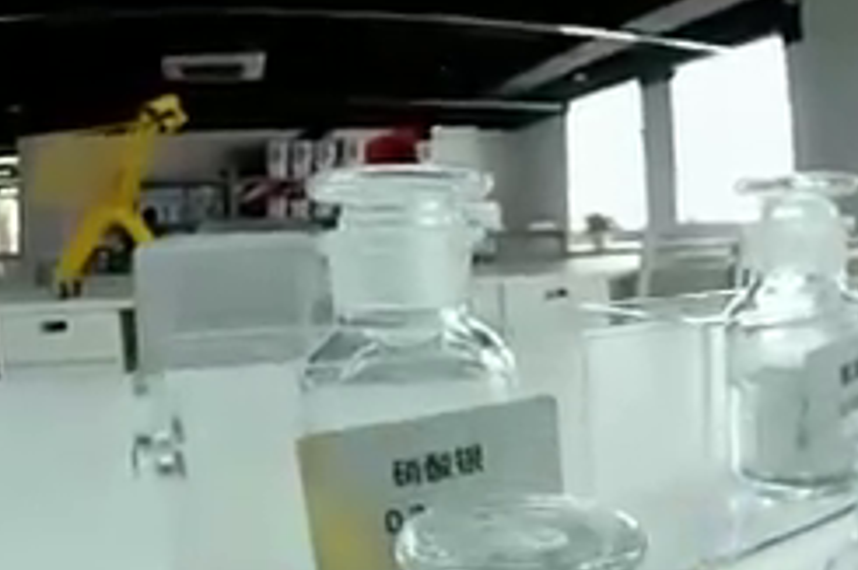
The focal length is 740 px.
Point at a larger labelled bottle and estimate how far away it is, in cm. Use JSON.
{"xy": [414, 414], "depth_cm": 12.9}
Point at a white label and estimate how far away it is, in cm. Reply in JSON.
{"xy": [369, 477], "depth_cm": 12.4}
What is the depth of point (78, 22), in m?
4.199
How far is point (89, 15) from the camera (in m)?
4.161
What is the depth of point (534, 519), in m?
0.108
